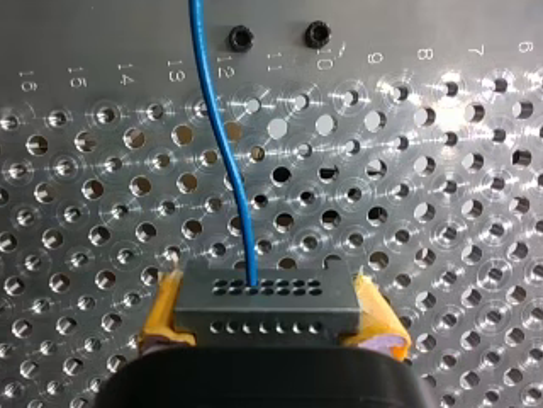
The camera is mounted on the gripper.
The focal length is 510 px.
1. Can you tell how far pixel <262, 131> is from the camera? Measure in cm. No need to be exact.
21 cm
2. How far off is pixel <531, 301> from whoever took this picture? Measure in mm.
230 mm
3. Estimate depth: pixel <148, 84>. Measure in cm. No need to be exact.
21 cm
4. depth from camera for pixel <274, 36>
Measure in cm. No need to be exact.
21 cm
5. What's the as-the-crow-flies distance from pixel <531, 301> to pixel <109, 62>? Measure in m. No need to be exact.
0.21 m
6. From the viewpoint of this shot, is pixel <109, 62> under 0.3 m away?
yes
